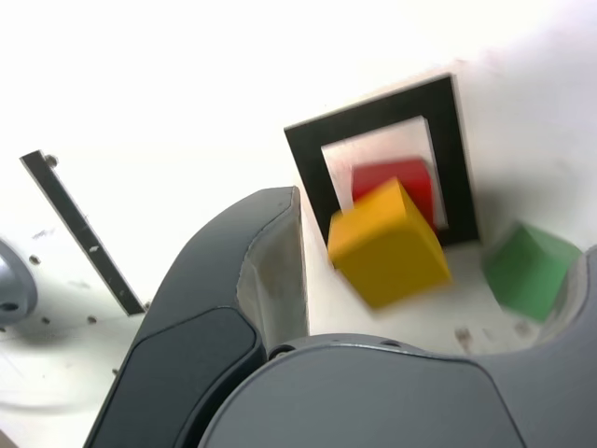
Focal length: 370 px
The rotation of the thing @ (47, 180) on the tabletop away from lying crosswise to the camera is 69°.
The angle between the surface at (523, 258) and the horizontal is 90°.
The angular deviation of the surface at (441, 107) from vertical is 90°.
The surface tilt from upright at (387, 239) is 88°.
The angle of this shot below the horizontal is 61°.
